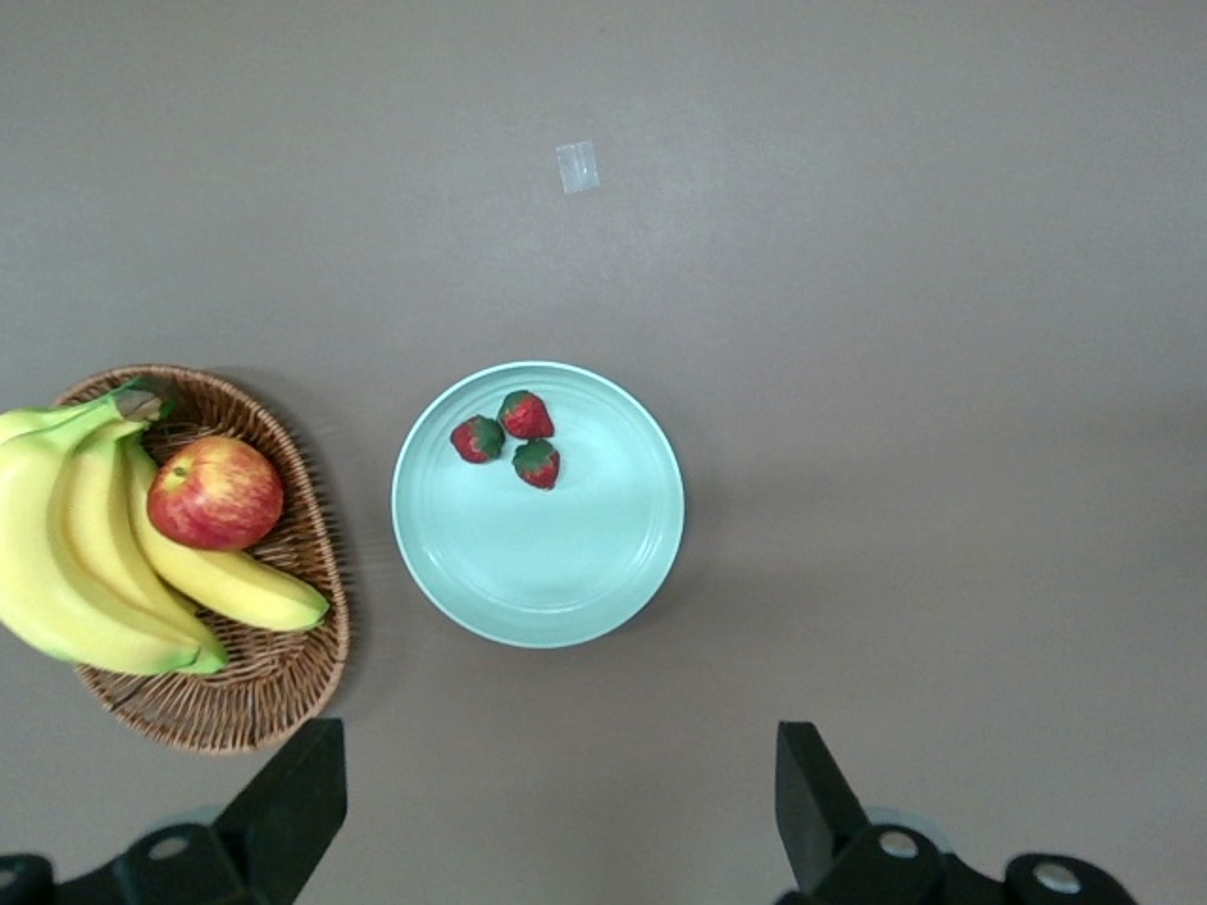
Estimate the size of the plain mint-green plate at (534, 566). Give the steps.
Physical span: about 19.6 cm
Opposite edges: (393, 505), (683, 505)
Span in the image = 683 - 393 = 290 px
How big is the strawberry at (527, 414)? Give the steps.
Physical span: about 3.2 cm
Opposite edges: (498, 414), (547, 414)
Span in the image = 547 - 498 = 49 px
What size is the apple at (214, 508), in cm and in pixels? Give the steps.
Physical span: about 7.1 cm
Opposite edges: (214, 436), (214, 549)
Span in the image = 549 - 436 = 113 px
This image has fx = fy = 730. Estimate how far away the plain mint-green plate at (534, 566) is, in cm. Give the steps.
Distance = focal length * physical span / span in the image = 730 * 19.6 / 290 = 49.3 cm
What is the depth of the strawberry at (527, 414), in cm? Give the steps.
Distance = focal length * physical span / span in the image = 730 * 3.2 / 49 = 47.7 cm
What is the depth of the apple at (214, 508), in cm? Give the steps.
Distance = focal length * physical span / span in the image = 730 * 7.1 / 113 = 45.9 cm
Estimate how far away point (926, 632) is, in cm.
52.2
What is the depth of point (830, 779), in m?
0.124
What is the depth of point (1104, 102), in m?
0.459
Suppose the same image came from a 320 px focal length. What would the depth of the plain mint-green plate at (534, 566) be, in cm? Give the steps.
Distance = focal length * physical span / span in the image = 320 * 19.6 / 290 = 21.6 cm
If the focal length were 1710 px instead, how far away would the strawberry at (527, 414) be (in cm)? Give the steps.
Distance = focal length * physical span / span in the image = 1710 * 3.2 / 49 = 111.7 cm
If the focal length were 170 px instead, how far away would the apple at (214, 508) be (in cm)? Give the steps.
Distance = focal length * physical span / span in the image = 170 * 7.1 / 113 = 10.7 cm
